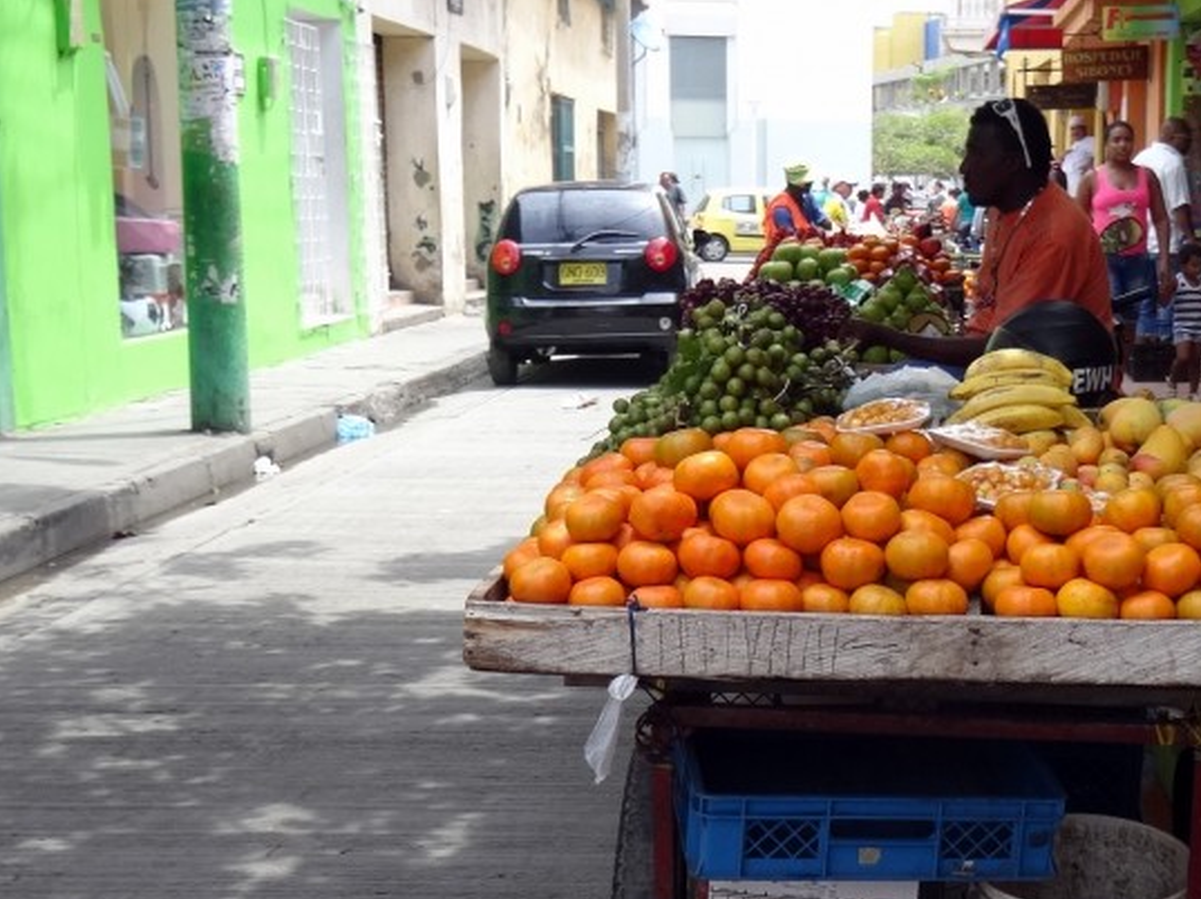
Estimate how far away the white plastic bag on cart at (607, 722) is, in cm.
317.8
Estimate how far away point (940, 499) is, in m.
3.369
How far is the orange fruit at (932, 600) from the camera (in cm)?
308.6
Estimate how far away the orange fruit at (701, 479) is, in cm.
344.9
